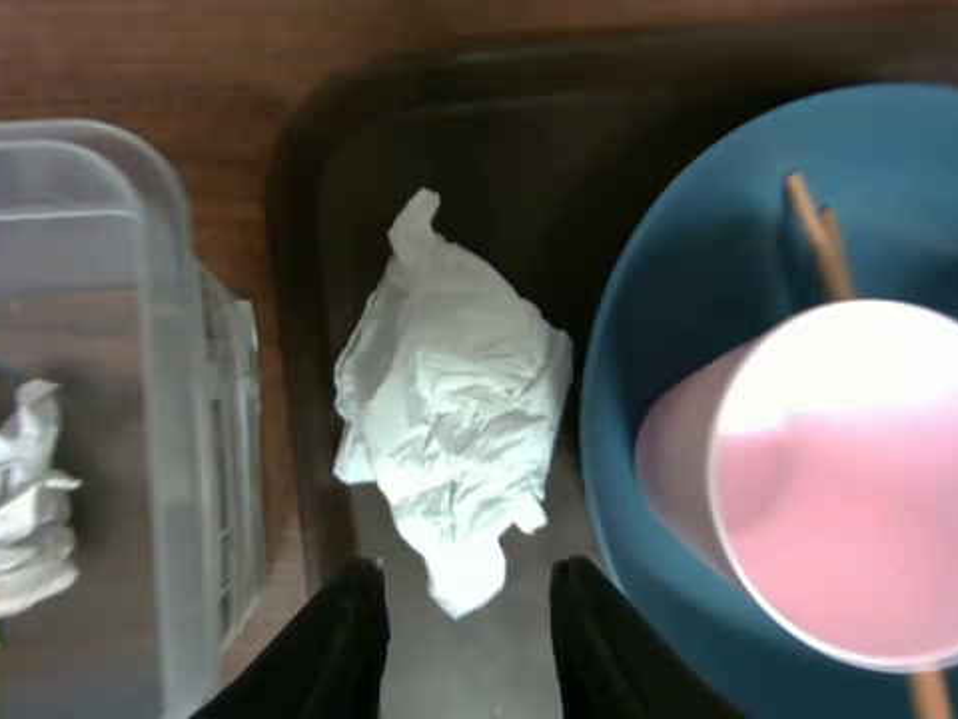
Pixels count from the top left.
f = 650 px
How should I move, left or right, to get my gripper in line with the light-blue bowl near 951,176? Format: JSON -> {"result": "right"}
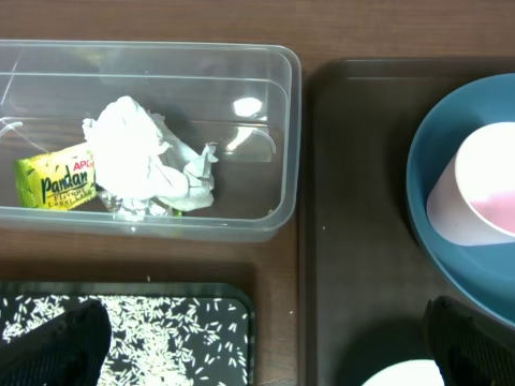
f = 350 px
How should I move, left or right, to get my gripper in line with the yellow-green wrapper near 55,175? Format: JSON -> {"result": "left"}
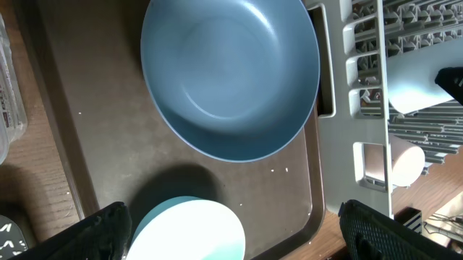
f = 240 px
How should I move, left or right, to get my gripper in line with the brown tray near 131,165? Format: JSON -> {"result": "left"}
